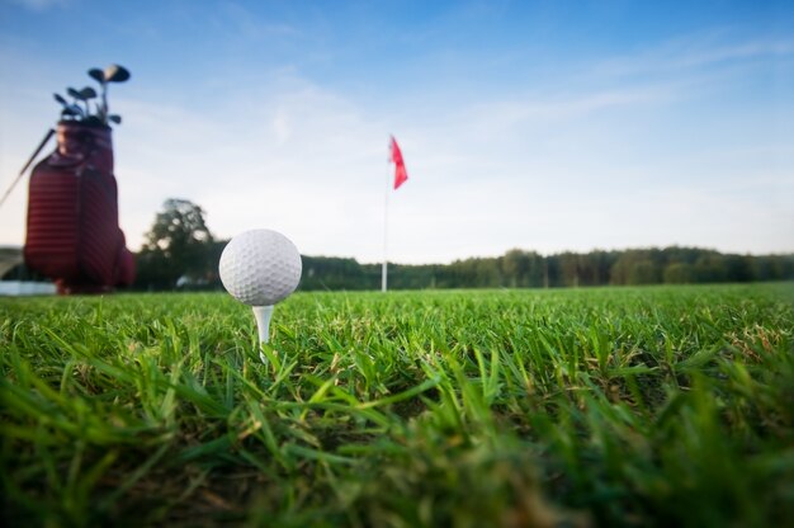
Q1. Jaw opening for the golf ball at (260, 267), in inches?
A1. 1.7 in

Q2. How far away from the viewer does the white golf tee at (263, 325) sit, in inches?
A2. 9.4 in

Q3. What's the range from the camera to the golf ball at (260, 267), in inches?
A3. 9.4 in

